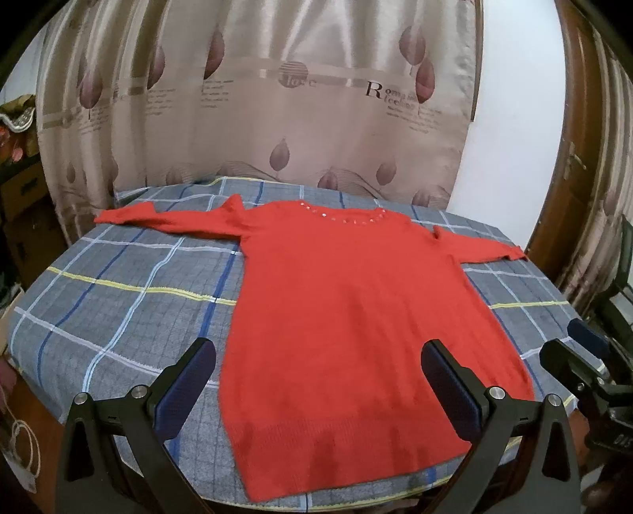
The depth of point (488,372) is 0.212 metres.
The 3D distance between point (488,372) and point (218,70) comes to 0.767 metres.
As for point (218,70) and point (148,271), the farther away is point (218,70).
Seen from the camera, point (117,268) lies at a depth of 0.279 metres.
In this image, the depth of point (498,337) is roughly 0.261 metres.
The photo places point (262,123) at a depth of 0.533 metres.
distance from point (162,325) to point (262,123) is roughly 0.529 metres
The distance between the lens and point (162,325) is 0.223 metres.
